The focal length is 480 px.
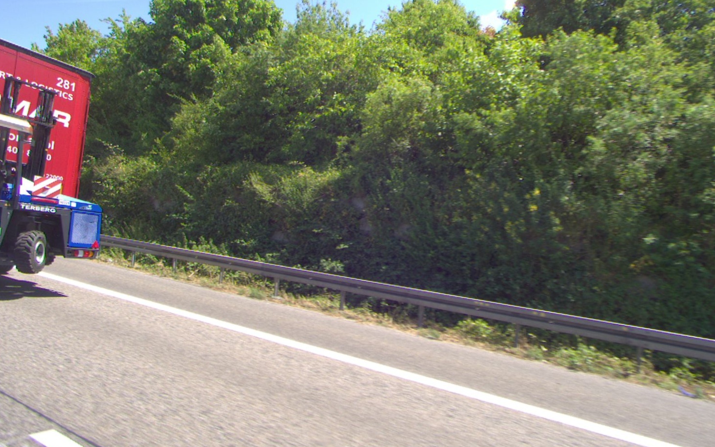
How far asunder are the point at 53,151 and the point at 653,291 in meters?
11.2

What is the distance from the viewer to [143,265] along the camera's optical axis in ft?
54.6

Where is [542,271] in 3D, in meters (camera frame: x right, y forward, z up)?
(4.39, 11.31, -1.09)

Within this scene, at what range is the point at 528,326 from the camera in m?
8.47

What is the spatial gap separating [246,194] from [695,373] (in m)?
13.4

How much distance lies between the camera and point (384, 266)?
43.9 feet

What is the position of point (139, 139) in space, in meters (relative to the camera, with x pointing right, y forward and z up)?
(-10.79, 24.13, 3.98)

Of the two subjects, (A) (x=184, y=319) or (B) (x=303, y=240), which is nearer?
(A) (x=184, y=319)

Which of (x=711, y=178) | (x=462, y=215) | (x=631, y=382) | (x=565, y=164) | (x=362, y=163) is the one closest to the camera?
(x=631, y=382)

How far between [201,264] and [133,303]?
451 cm

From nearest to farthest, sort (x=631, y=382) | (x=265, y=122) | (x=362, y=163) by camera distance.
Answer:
(x=631, y=382)
(x=362, y=163)
(x=265, y=122)

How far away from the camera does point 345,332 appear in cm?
837

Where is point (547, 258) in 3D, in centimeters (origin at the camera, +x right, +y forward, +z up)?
(452, 1138, -80)

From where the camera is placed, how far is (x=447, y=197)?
13334mm

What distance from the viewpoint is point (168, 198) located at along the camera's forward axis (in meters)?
19.1

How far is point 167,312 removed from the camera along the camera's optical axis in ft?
27.8

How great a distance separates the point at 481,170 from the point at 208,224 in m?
9.44

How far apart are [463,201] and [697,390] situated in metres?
6.90

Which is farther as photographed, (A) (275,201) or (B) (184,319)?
(A) (275,201)

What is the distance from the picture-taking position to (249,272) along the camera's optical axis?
1214cm

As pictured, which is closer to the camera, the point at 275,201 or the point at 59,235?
the point at 59,235

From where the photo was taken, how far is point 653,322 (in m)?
9.89

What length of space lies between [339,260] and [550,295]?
580 cm
